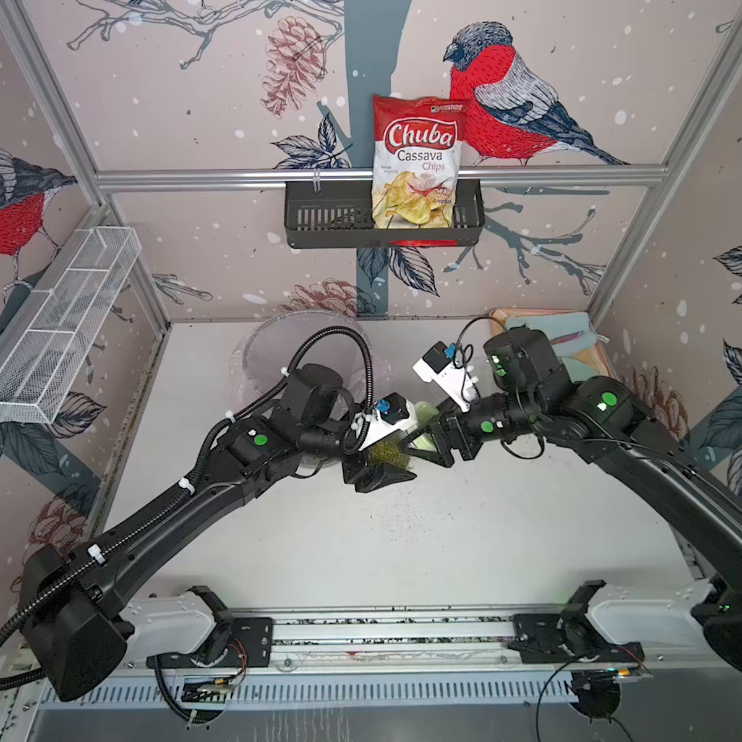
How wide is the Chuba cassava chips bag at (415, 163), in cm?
17.6
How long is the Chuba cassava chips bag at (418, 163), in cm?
24.7
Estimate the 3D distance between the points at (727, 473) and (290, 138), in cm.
107.0
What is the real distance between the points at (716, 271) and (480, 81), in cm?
57.3
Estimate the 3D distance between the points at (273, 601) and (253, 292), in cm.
75.6
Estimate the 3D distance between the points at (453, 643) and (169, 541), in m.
0.560
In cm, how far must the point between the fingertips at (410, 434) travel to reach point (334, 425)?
11.6
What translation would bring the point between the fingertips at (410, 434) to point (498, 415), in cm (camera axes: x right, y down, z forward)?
9.5, -4.0, -10.2
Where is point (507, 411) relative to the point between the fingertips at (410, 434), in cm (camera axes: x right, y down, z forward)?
10.8, -4.5, -9.9
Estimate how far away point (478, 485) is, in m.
0.931
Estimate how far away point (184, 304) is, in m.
1.248
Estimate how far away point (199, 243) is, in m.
1.106
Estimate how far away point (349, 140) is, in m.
0.942
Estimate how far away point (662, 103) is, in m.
0.866
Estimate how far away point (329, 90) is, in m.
0.863
